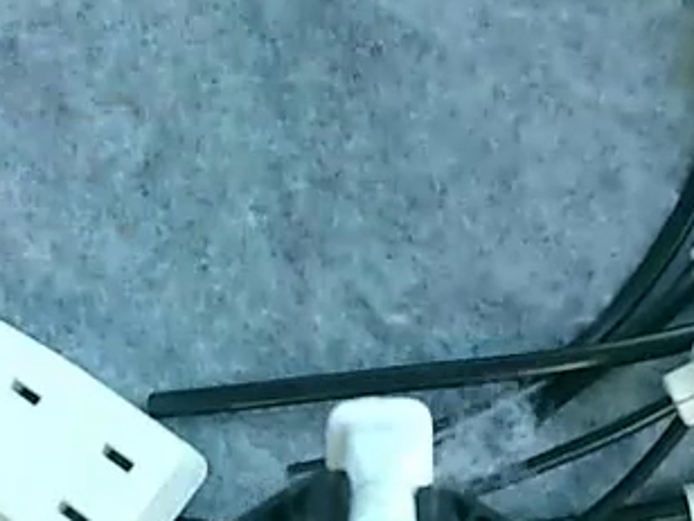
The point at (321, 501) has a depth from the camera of 5 in.
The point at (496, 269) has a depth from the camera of 8 in.
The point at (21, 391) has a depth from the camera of 7 in.
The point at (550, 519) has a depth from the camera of 8 in.
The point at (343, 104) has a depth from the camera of 8 in.
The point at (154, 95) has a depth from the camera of 8 in.
